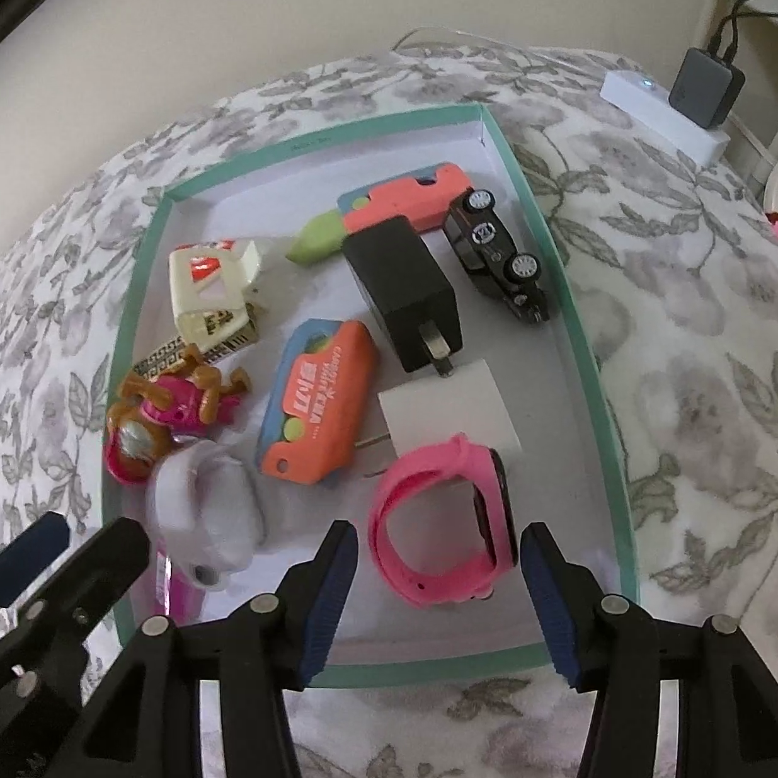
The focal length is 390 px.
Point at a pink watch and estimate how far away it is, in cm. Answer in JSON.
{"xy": [429, 465], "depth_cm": 11.8}
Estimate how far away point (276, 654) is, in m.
0.07
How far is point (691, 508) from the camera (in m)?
0.15
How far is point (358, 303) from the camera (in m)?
0.18
